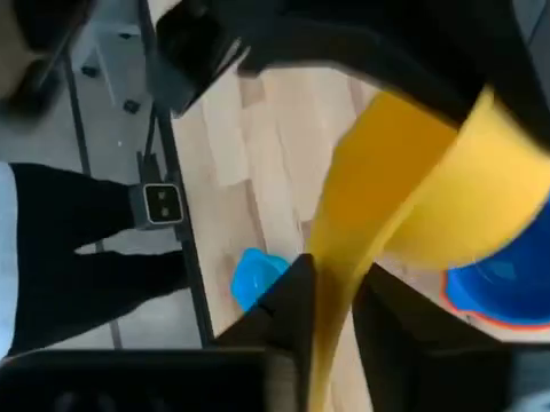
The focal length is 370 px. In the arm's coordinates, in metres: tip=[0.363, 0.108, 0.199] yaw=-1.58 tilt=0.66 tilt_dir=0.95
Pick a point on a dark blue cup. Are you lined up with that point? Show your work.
Dark blue cup: at (527, 269)
Spot straight below the gripper: (457, 230)
Error right in the image ≈ 0.047 m
Error up in the image ≈ -0.022 m
Image right, in the arm's axes = (cos(yaw), sin(yaw)) = (cos(-1.58), sin(-1.58)) = (-0.009, -1.000)
Image up, in the arm's axes = (-sin(yaw), cos(yaw)) = (1.000, -0.009)
Move = error right * image right + error up * image up = 0.047 * (-0.009, -1.000) + (-0.022) * (1.000, -0.009) = (-0.022, -0.047) m
Target = tip + move = (0.363, 0.108) + (-0.022, -0.047) = (0.341, 0.061) m
Length of the move = sqrt((-0.022)^2 + (-0.047)^2) = 0.052 m
Lined up (within 0.02 m)? 0.052 >= 0.02, so no
